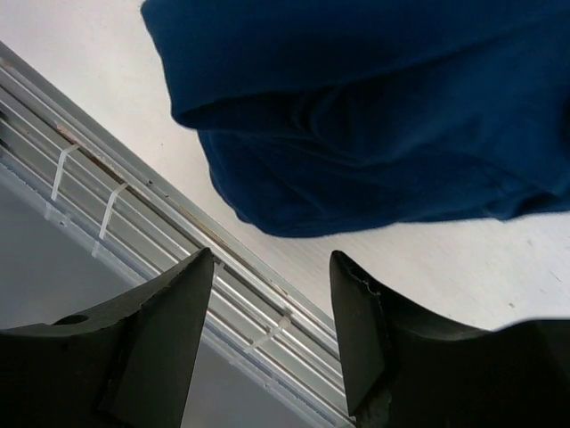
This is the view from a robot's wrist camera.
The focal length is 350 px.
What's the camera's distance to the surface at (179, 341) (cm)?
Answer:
10.4cm
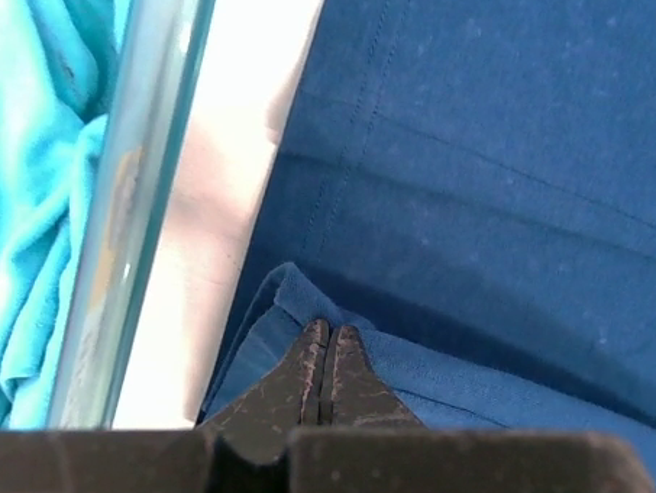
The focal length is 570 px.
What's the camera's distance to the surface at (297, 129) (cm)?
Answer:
19.6cm
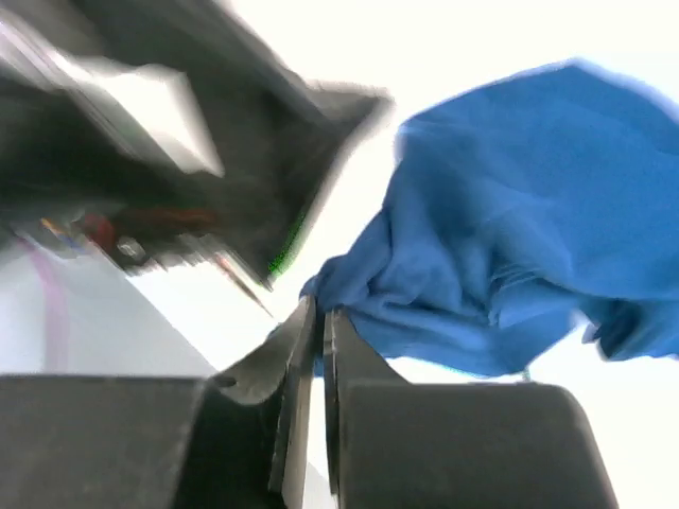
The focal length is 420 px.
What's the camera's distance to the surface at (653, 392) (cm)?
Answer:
31.0cm
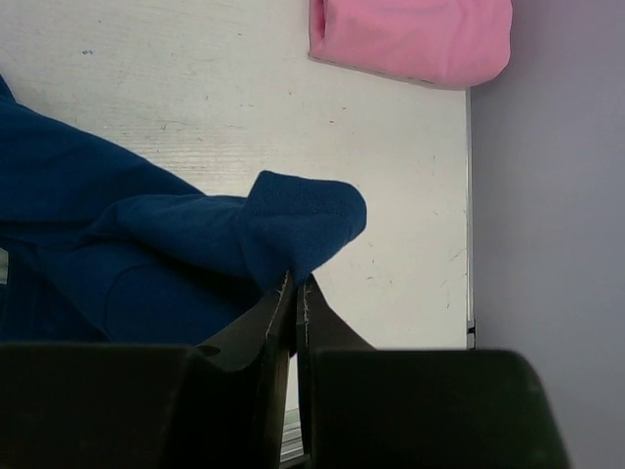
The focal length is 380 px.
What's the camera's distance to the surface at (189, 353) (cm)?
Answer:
3.5cm
